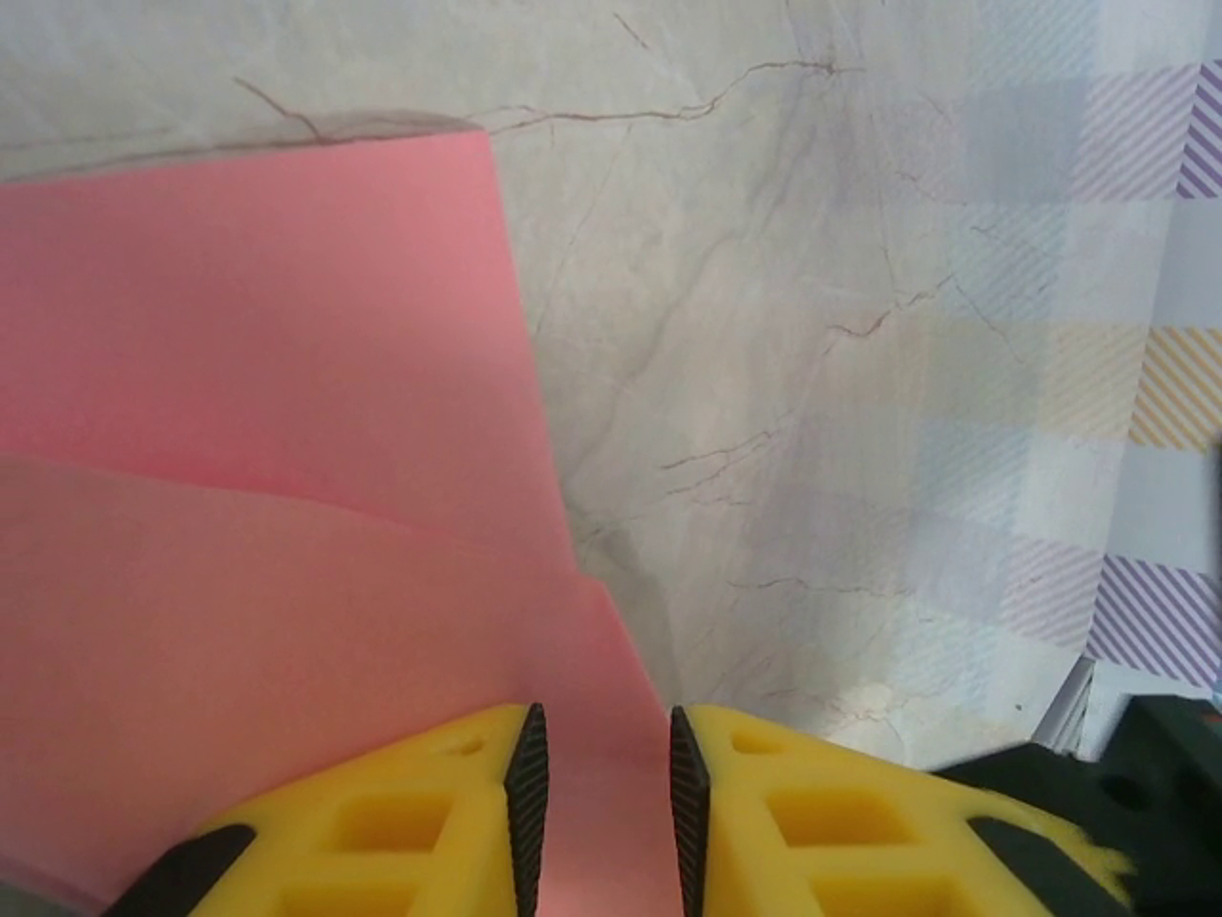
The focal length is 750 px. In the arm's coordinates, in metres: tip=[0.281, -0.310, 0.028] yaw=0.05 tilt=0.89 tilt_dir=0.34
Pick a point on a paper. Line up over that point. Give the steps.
Paper: pixel (287, 553)
Going straight down, the gripper lands at: (546, 715)
Gap right in the image ≈ -0.032 m
Gap up in the image ≈ 0.032 m
Image right, in the arm's axes = (cos(yaw), sin(yaw)) = (cos(0.05), sin(0.05)) = (0.999, 0.050)
Image up, in the arm's axes = (-sin(yaw), cos(yaw)) = (-0.050, 0.999)
Move = gap right · image right + gap up · image up = -0.032 · (0.999, 0.050) + 0.032 · (-0.050, 0.999) = (-0.034, 0.030) m
Goal = tip + move = (0.281, -0.310) + (-0.034, 0.030) = (0.247, -0.280) m
Distance to move = √((-0.034)² + 0.030²) = 0.045 m
Lined up already (within 0.02 m)? 0.045 ≥ 0.02, so no
